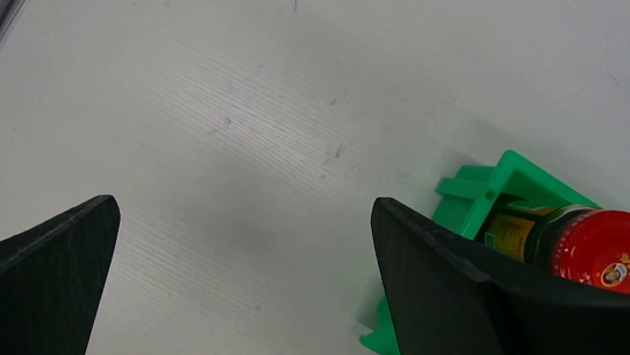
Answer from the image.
The distance from the fingertips to the red-capped jar is 21.5 cm.
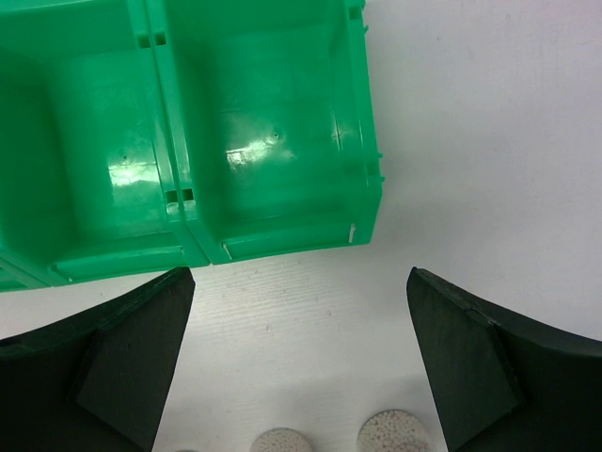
The distance from the fingertips to the green three-compartment tray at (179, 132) is 12.1 cm.
